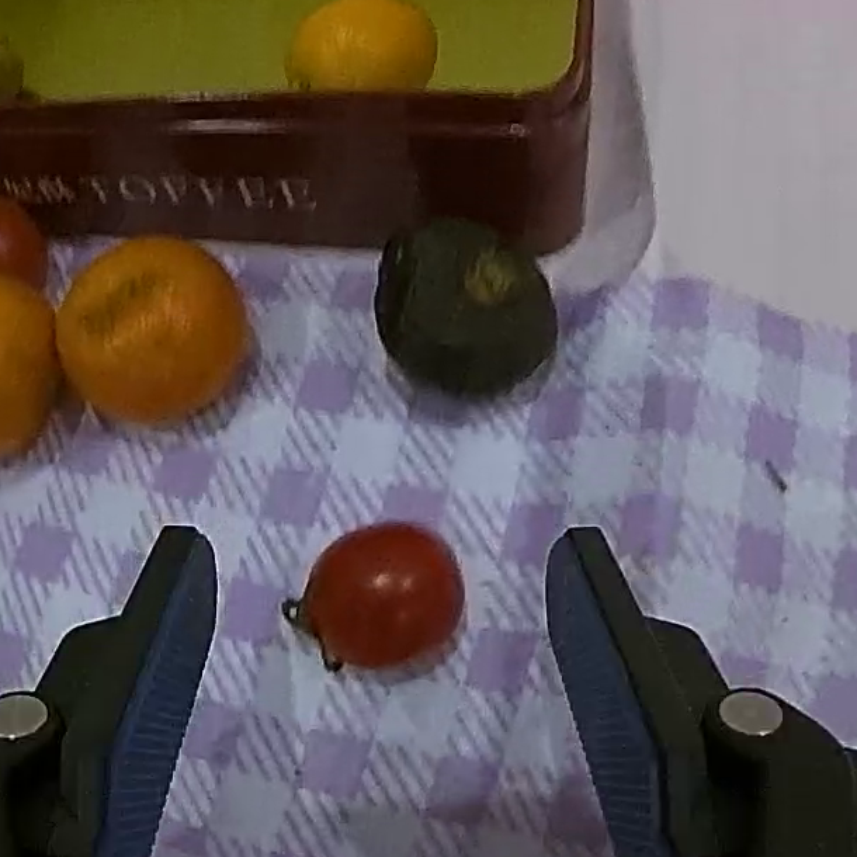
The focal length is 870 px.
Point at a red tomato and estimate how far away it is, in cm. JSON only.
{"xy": [380, 599], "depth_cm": 14.6}
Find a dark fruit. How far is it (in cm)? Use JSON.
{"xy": [465, 306], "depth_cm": 17.2}
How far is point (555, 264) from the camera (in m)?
0.20
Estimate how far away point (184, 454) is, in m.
0.19
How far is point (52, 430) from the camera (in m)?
0.20
